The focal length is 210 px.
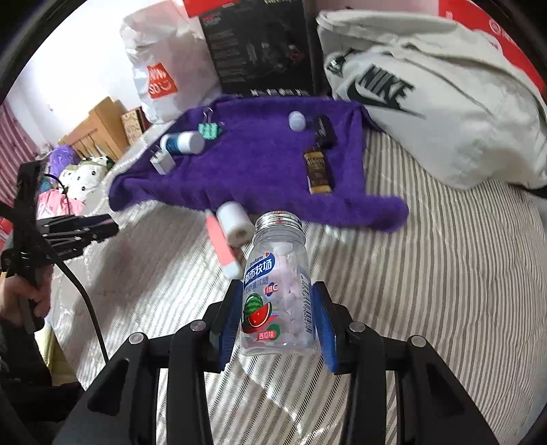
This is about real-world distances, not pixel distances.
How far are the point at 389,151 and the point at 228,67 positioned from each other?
360 millimetres

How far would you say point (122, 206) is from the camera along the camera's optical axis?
0.902 feet

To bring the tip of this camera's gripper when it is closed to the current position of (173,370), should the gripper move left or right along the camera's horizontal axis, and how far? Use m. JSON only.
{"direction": "left", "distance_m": 0.035}

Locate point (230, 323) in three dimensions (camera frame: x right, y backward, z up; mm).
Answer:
(-20, -82, -39)

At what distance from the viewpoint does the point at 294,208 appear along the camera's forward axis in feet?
0.598

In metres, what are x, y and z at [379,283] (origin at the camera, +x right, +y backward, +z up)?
(0.086, -0.161, -0.043)

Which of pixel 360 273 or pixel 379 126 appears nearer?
pixel 360 273

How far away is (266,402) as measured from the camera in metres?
0.123

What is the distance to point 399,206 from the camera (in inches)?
6.12

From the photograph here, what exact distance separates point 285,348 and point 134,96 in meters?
0.972

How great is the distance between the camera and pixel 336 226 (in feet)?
0.637

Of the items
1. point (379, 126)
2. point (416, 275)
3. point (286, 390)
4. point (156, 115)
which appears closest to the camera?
point (286, 390)

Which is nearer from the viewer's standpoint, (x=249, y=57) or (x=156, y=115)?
(x=249, y=57)

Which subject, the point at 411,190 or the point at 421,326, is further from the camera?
the point at 411,190

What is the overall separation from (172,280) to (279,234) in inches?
5.56

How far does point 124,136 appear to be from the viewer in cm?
71.1

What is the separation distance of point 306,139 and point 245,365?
27.5 centimetres

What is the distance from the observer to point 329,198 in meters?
0.166

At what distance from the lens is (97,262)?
230 mm

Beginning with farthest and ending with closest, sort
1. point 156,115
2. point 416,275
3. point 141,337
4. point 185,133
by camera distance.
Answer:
point 156,115 > point 185,133 > point 416,275 > point 141,337

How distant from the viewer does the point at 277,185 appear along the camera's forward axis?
232 mm

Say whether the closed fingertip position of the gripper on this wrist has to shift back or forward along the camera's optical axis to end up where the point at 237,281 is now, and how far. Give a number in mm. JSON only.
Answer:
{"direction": "back", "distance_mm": 20}

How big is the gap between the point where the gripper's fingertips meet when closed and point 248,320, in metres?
0.038

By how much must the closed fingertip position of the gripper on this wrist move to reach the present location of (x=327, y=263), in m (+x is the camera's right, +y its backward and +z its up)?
(0.042, -0.050, 0.010)

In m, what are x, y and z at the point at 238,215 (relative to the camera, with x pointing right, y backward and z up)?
(-0.037, -0.191, 0.016)

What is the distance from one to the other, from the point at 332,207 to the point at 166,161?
0.264 metres

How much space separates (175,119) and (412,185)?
521 millimetres
